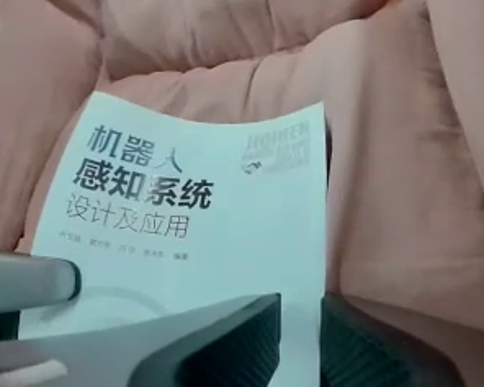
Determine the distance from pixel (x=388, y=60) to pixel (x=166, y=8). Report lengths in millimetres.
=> approx. 231 mm
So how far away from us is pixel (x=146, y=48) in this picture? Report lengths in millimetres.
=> approx. 246 mm
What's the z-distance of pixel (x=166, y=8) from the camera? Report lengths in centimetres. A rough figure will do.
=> approx. 22 cm
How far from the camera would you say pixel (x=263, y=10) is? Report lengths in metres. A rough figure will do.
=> approx. 0.19 m
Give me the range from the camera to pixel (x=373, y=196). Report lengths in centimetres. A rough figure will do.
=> approx. 10 cm
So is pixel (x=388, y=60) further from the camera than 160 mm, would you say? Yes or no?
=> no
